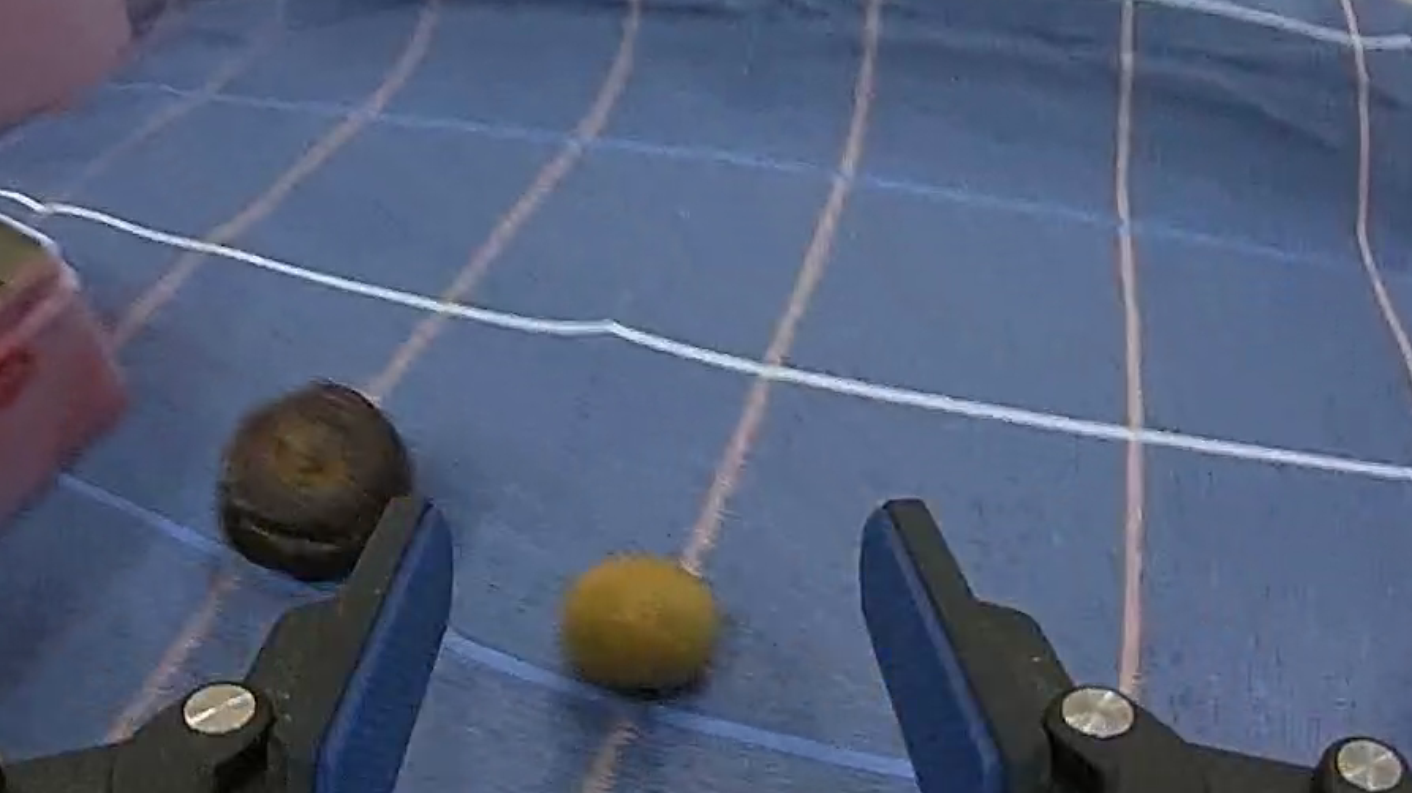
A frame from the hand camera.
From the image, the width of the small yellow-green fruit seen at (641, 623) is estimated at 28 mm.
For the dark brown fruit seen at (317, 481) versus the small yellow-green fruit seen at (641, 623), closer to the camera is the small yellow-green fruit.
